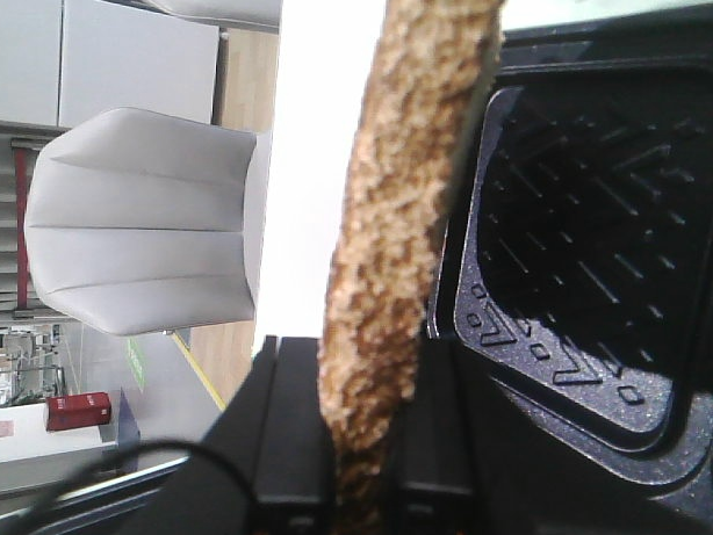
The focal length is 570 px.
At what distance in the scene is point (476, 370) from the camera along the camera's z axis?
4.01 inches

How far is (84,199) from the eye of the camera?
126.2 cm

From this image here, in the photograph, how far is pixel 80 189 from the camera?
1.253m

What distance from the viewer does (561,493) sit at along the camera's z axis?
0.072 metres

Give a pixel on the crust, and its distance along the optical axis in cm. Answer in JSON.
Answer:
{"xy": [395, 224], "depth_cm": 7.9}

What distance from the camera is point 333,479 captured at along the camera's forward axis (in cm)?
8.0

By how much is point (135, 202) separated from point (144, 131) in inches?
6.81

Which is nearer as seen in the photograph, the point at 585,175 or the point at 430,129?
the point at 430,129

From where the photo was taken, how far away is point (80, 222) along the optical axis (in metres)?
1.277

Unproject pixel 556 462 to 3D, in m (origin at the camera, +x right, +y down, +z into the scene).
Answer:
(0.027, 0.026, 0.079)

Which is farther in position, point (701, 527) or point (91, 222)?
point (91, 222)

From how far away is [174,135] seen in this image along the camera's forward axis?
1.236 meters

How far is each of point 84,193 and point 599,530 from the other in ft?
4.460

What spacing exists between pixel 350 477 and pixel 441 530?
17 millimetres

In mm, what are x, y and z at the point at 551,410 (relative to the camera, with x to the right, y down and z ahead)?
(63, 46, 186)

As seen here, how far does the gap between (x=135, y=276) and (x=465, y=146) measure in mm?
1303

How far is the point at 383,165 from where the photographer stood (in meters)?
0.076

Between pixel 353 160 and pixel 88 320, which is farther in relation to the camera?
pixel 88 320
